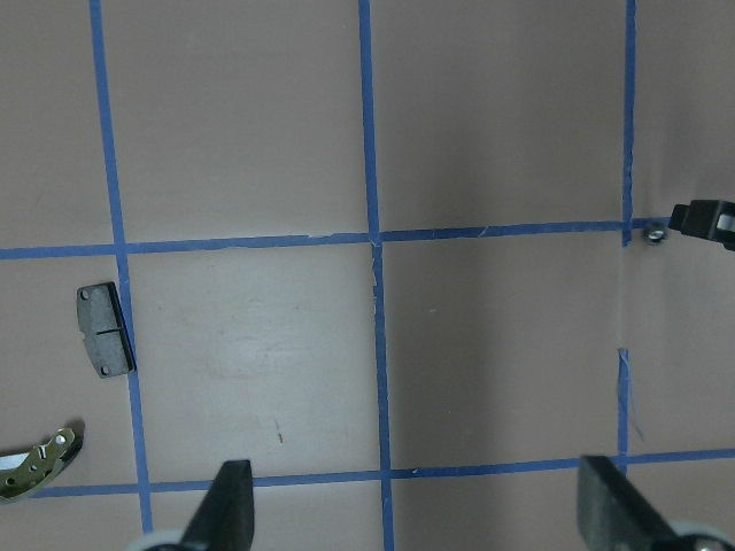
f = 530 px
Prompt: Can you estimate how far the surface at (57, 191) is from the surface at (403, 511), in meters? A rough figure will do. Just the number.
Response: 0.46

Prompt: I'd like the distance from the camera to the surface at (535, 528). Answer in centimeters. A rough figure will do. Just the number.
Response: 55

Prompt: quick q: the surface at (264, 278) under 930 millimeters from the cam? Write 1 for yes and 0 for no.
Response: 1

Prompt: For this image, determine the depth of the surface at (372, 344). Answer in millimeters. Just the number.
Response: 519

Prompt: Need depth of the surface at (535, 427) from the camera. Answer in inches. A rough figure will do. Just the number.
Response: 21

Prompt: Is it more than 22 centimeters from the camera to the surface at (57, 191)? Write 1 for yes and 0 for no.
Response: 1

